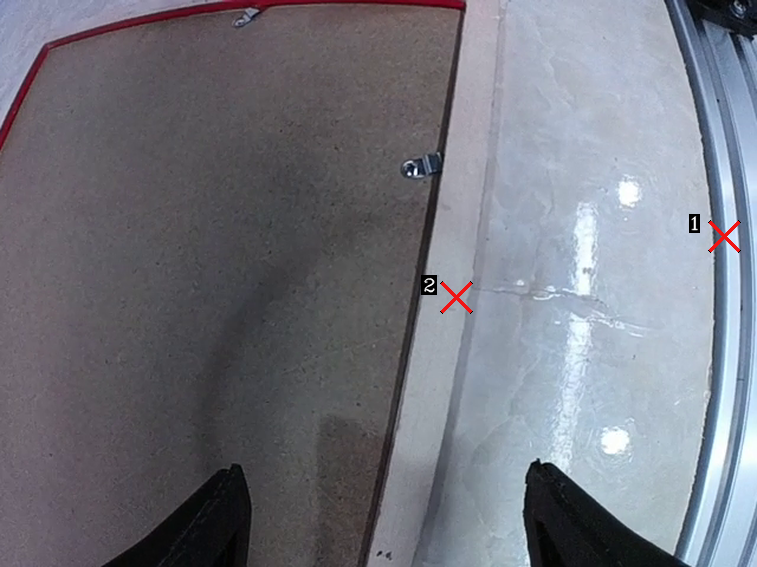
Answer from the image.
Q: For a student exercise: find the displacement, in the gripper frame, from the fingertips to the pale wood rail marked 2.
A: right 2.6 centimeters; up 1.9 centimeters; forward 6.6 centimeters
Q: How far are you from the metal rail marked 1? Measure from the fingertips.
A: around 18.0 centimeters
